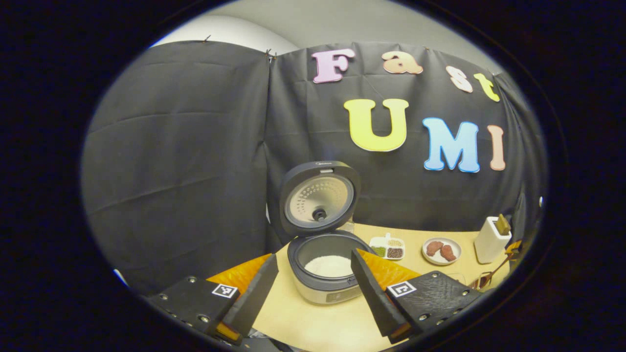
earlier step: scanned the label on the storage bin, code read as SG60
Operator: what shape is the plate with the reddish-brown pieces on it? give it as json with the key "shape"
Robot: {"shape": "round"}
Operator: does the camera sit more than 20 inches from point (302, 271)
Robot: No.
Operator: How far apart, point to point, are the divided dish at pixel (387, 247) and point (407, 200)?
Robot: 12.5 inches.
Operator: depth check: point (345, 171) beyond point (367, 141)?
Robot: No.
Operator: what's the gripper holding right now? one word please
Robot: nothing
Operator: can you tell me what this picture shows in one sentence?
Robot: a fisheye view of an open gripper in front of a rice cooker with its lid up on a light wooden table, with some dishes to the right and colourful letters spelling "fast umi" on a black curtain behind.
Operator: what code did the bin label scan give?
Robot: it was SG60
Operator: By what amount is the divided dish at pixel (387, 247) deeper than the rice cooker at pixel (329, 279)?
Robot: 11.3 inches.
